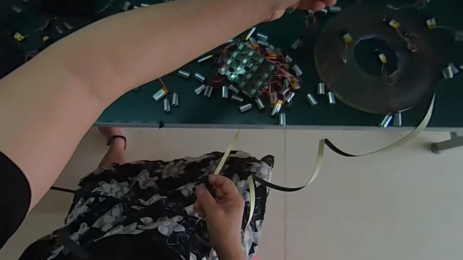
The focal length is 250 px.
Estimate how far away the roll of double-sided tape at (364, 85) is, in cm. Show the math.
Edges: (314, 60), (444, 60)
True size ≈ 21.3 cm
Apparent size = 444 - 314 = 130 px
Distance from the camera = focal length × true size / apparent size = 250 × 21.3 / 130 = 41.0 cm
